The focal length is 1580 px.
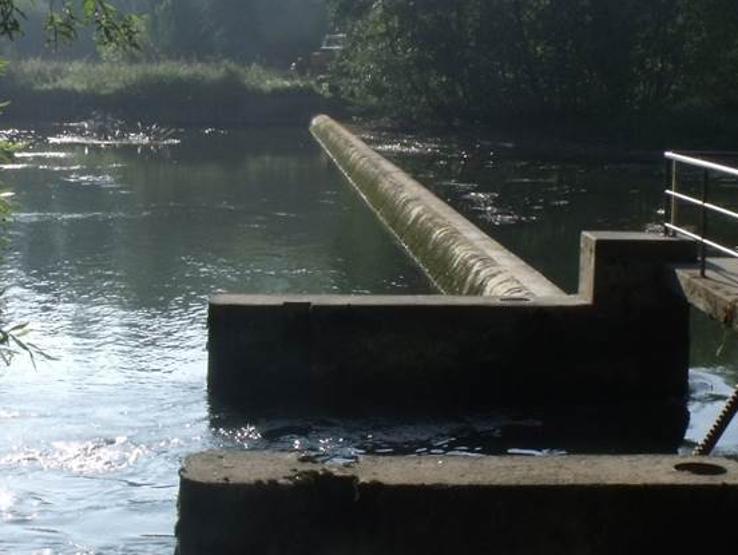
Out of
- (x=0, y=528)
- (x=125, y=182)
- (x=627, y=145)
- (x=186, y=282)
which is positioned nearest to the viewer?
(x=0, y=528)

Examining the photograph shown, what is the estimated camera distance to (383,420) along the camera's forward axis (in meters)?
12.0

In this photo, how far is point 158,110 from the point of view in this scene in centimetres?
5372

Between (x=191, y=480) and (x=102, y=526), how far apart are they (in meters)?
2.41

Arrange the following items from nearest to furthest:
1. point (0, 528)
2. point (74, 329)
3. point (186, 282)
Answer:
point (0, 528) < point (74, 329) < point (186, 282)

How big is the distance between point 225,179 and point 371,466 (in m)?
25.8

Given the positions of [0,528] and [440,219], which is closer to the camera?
[0,528]

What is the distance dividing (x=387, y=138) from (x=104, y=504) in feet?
113

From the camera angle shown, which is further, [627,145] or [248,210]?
[627,145]

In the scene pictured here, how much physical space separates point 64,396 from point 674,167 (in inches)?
223

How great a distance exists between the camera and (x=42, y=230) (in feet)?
78.5

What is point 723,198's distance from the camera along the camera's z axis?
2841 cm

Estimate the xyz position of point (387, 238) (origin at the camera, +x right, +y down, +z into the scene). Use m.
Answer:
(0.26, -0.56, 22.81)

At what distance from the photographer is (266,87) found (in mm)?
56337

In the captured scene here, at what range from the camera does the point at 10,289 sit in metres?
18.3

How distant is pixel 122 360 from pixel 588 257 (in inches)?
176

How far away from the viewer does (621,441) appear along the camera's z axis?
11518 mm

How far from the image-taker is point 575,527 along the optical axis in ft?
24.3

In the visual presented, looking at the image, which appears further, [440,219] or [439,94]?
[439,94]

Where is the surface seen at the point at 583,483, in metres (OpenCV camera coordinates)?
(0.99, 0.95, 7.39)

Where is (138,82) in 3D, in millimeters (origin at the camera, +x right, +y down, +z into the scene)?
(-8046, -6807, 54763)

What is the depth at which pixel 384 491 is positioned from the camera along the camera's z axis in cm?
734

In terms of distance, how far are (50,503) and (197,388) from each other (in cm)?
320
